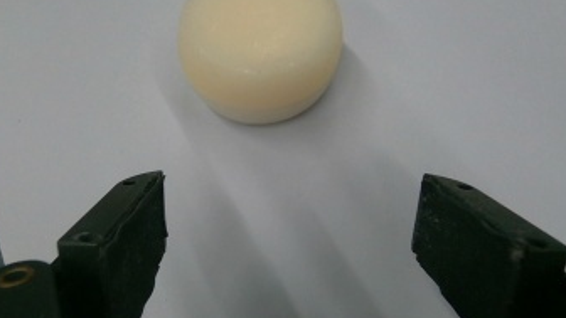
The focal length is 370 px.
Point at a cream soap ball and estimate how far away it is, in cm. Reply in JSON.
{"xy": [260, 37], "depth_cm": 13.2}
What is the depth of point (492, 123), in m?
0.153
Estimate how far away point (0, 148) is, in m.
0.162
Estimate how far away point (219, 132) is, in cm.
15.8
